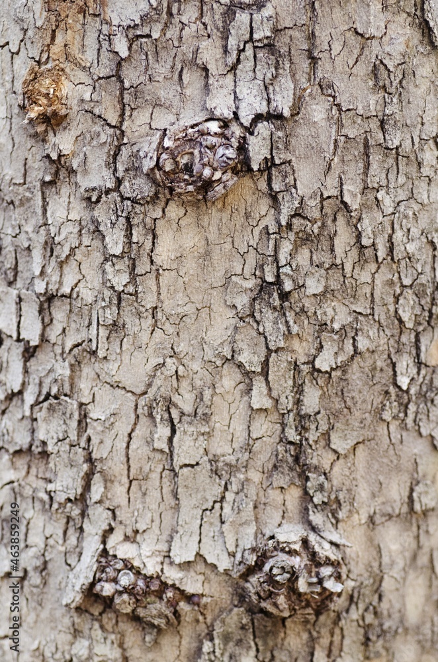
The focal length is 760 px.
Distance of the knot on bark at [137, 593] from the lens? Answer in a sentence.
It's about 42.8 centimetres away.

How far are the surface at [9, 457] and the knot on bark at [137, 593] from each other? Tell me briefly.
Looks like 11.1 centimetres.

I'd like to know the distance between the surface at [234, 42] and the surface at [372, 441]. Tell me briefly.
roughly 23.6 centimetres

